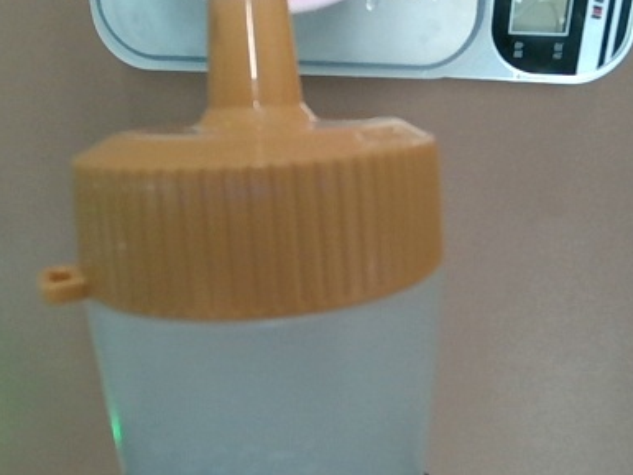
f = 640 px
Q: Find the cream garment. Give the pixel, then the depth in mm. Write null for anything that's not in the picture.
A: null
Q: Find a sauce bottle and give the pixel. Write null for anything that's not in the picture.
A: (272, 395)
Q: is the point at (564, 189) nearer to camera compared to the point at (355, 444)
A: no
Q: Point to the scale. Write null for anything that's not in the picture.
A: (549, 2)
